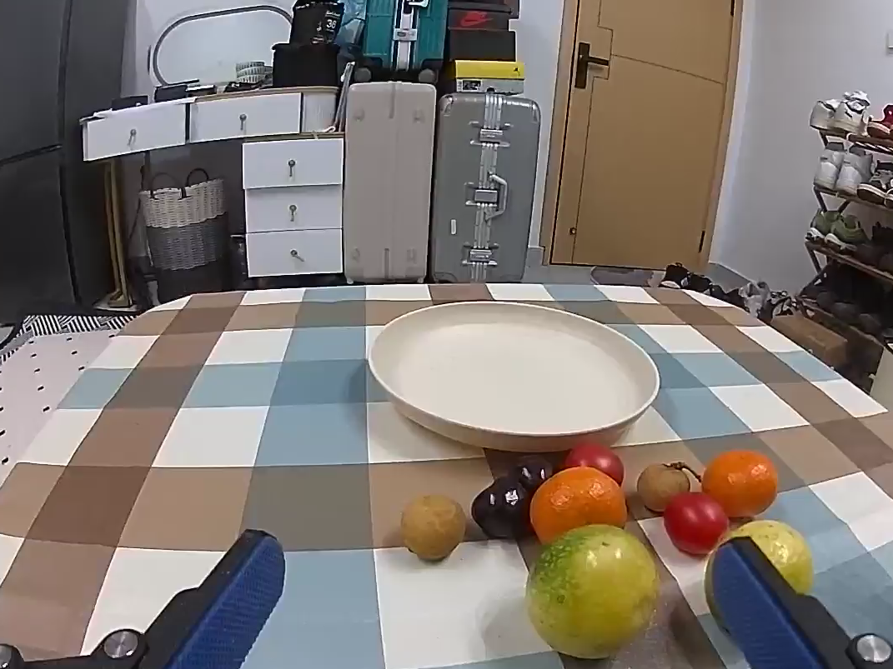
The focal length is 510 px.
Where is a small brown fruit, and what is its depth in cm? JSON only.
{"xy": [660, 483], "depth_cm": 31.9}
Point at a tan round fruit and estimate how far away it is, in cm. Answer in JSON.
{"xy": [433, 521], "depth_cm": 26.9}
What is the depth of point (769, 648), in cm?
7.7
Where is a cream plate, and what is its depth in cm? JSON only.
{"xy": [489, 374], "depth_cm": 47.6}
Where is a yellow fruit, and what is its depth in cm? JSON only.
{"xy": [781, 543], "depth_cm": 21.9}
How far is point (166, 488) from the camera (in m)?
0.30
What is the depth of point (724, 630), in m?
0.24
